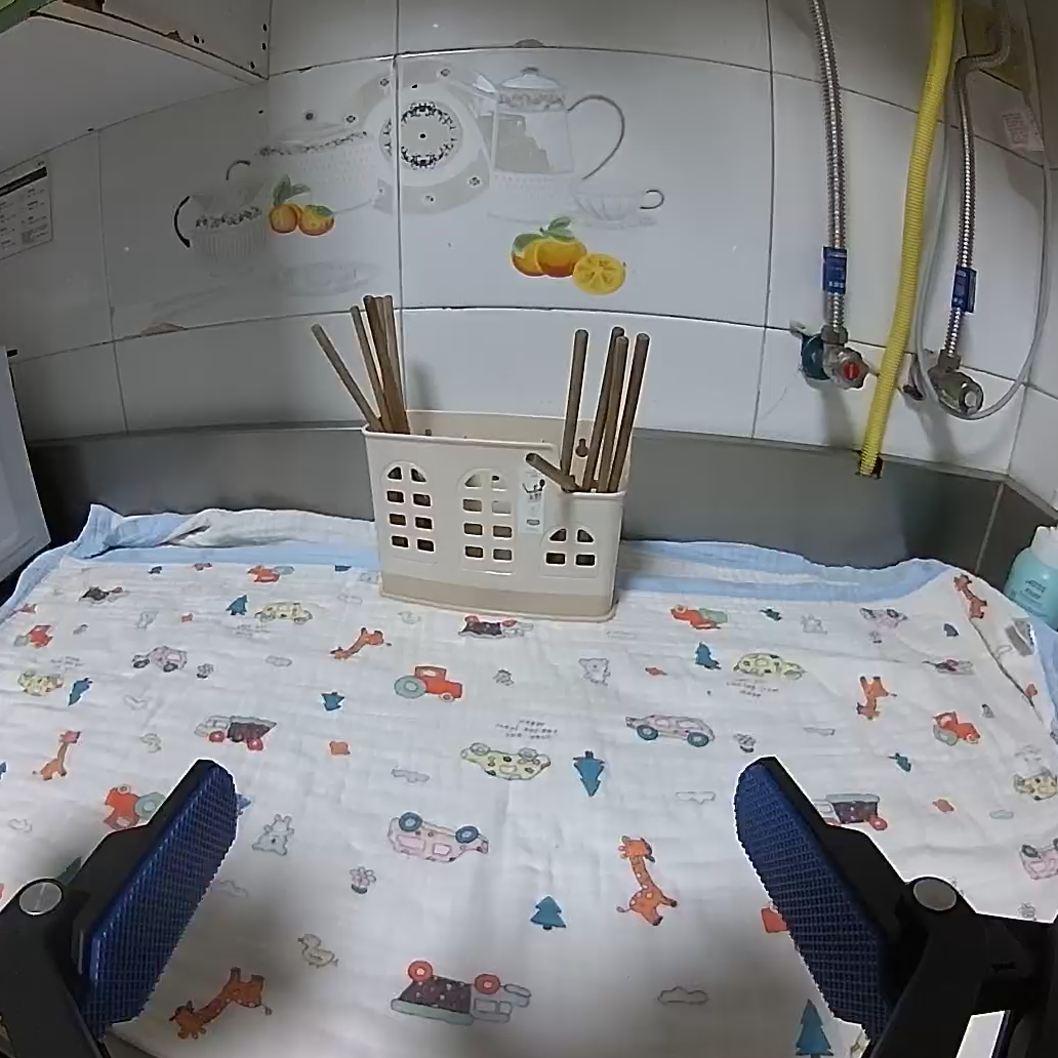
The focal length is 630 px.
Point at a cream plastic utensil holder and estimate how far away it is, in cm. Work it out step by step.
Position in the image: (474, 528)
Endpoints: (375, 508), (621, 521)
Apparent size = √((621 - 375)² + (521 - 508)²) = 246 px
True size ≈ 18.7 cm
Depth = focal length × true size / apparent size = 630 × 18.7 / 246 = 47.9 cm
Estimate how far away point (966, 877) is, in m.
0.251
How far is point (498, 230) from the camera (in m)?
0.485
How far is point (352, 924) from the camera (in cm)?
26.7
